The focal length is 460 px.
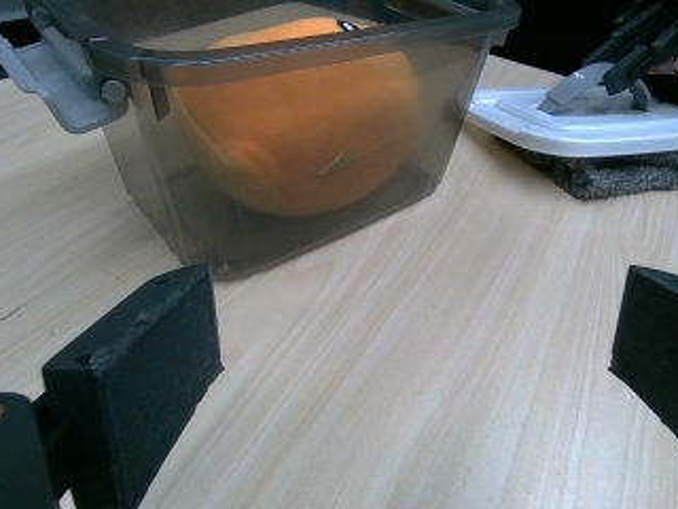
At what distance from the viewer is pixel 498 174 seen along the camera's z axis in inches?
14.40

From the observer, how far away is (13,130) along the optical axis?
36.8 centimetres

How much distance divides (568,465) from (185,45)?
1.056ft

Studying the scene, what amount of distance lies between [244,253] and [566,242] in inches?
8.46

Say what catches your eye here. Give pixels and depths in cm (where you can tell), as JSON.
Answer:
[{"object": "clear grey container", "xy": [189, 160]}, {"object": "white lid", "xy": [613, 119], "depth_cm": 37.8}, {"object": "orange plush toy", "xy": [297, 117], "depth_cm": 21.4}]

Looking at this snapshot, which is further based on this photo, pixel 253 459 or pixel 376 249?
pixel 376 249

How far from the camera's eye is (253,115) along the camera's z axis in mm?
200

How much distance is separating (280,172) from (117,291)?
0.360ft

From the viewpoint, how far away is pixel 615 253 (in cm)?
30.0

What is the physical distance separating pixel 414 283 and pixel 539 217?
0.125 metres

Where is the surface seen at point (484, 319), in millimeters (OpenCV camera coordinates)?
(82, 36, 252)

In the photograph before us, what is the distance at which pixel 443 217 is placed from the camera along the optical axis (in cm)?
32.0

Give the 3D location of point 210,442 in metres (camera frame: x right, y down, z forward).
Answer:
(-0.053, 0.078, 0.196)

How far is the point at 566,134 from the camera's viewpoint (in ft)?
1.104

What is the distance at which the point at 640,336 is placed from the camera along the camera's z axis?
8.4 centimetres

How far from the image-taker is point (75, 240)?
0.281m

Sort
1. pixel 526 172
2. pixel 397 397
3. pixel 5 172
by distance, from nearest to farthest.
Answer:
pixel 397 397, pixel 5 172, pixel 526 172

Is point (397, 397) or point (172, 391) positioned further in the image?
point (397, 397)
